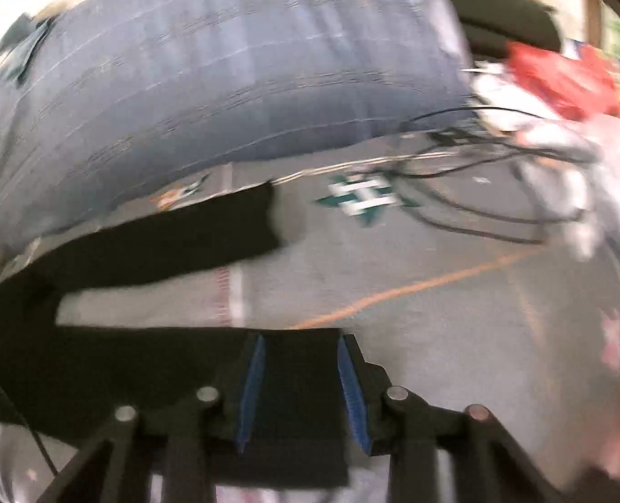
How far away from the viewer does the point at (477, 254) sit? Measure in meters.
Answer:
0.212 meters
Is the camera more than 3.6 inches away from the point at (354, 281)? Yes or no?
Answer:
Yes
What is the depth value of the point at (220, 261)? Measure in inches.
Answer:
9.3 inches
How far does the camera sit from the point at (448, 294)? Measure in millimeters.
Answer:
190 millimeters
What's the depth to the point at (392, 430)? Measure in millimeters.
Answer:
65 millimeters
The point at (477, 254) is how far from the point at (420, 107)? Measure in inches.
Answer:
13.0 inches
